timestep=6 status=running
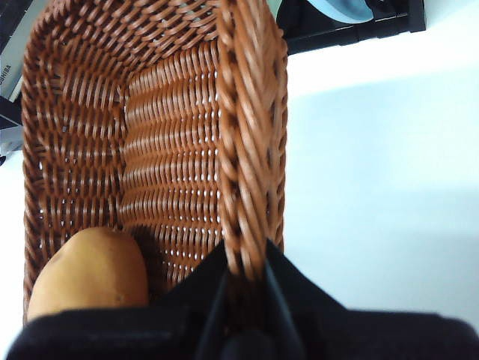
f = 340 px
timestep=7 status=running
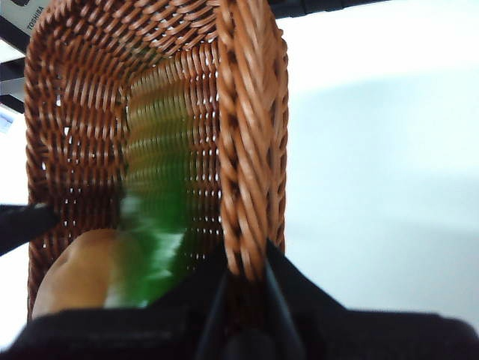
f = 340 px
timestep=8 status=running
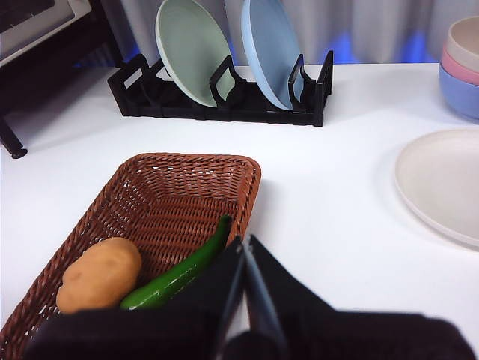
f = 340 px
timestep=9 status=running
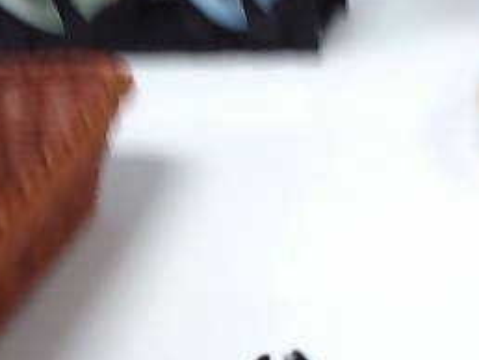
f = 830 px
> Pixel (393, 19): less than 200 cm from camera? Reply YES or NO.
YES.
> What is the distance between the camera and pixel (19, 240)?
32.3 cm.
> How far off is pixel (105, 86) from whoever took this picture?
40.8 cm.
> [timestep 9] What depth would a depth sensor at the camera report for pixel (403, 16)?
66.3 cm.
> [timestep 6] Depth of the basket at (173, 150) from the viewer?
21.3 cm.
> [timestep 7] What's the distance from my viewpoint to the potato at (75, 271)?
17.7 cm.
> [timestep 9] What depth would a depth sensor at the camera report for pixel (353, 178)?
43.5 cm.
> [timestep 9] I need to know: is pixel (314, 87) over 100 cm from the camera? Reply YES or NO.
NO.
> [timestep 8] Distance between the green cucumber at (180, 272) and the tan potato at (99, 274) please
7.8 cm.
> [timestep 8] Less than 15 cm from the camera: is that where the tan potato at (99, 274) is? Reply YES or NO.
NO.
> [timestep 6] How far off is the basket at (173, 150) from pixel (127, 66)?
7.8 cm.
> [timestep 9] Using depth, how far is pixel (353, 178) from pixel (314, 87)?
13.4 cm.
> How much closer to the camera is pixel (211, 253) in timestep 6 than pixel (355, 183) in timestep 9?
31.8 cm.
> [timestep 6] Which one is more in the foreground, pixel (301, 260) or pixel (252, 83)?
Pixel (252, 83).
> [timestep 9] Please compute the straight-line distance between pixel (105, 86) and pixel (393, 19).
32.5 cm.
